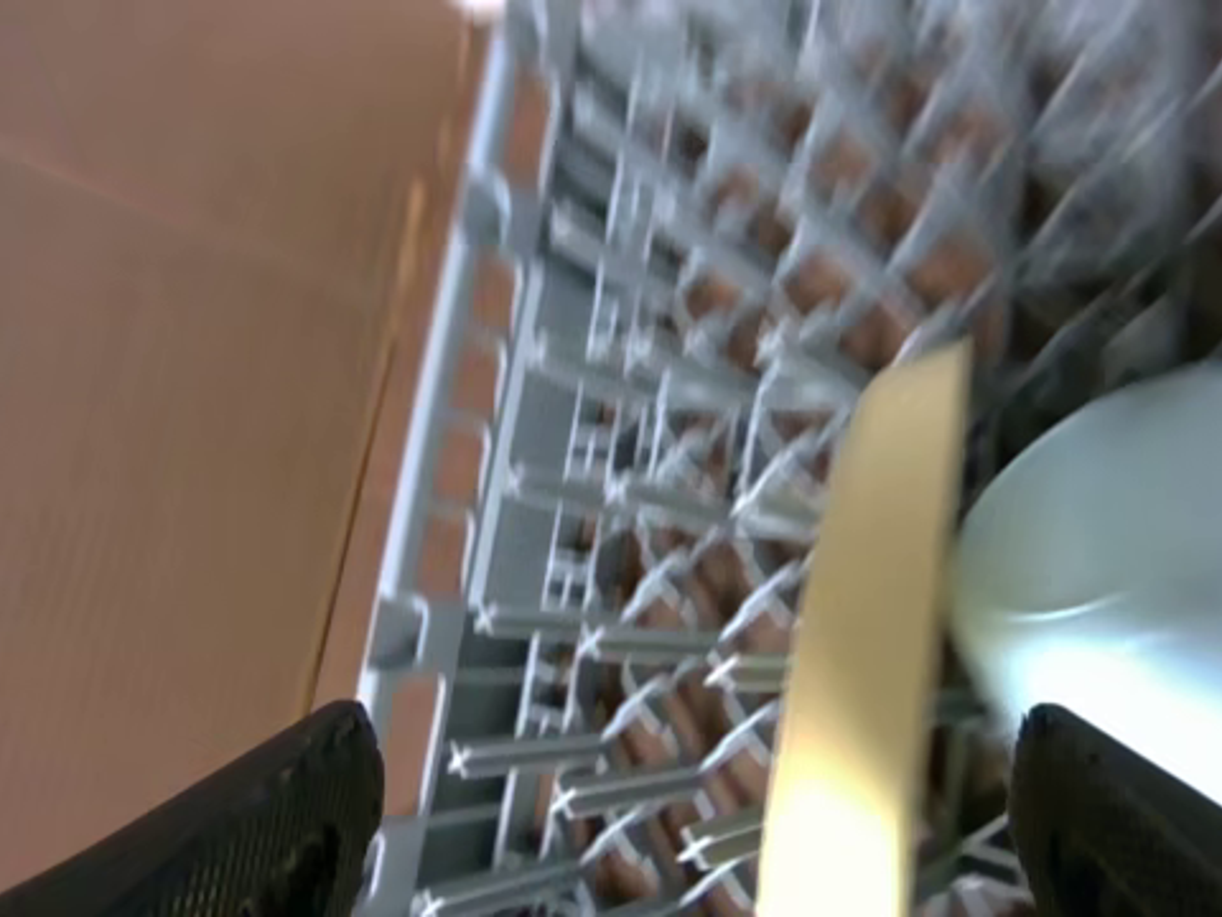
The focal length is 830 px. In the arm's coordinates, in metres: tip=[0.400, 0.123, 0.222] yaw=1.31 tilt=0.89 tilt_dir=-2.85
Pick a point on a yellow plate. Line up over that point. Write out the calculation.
Yellow plate: at (866, 635)
Where the gripper would land: (859, 732)
Offset right in the image ≈ 0.000 m
Offset up in the image ≈ 0.016 m
Image right, in the arm's axes = (cos(yaw), sin(yaw)) = (cos(1.31), sin(1.31)) = (0.258, 0.966)
Image up, in the arm's axes = (-sin(yaw), cos(yaw)) = (-0.966, 0.258)
Move = offset right · image right + offset up · image up = 0.000 · (0.258, 0.966) + 0.016 · (-0.966, 0.258) = (-0.015, 0.004) m
Target = tip + move = (0.400, 0.123) + (-0.015, 0.004) = (0.385, 0.127) m
Distance to move = √((-0.015)² + 0.004²) = 0.016 m
Lined up before the move (within 0.02 m)? 0.016 < 0.02, so yes
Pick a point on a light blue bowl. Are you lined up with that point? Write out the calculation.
Light blue bowl: at (1210, 587)
Where the gripper would land: (859, 732)
Offset right in the image ≈ 0.054 m
Offset up in the image ≈ 0.028 m
Image right, in the arm's axes = (cos(yaw), sin(yaw)) = (cos(1.31), sin(1.31)) = (0.258, 0.966)
Image up, in the arm's axes = (-sin(yaw), cos(yaw)) = (-0.966, 0.258)
Move = offset right · image right + offset up · image up = 0.054 · (0.258, 0.966) + 0.028 · (-0.966, 0.258) = (-0.013, 0.059) m
Target = tip + move = (0.400, 0.123) + (-0.013, 0.059) = (0.387, 0.182) m
Distance to move = √((-0.013)² + 0.059²) = 0.060 m
Lined up (within 0.02 m)? 0.060 ≥ 0.02, so no
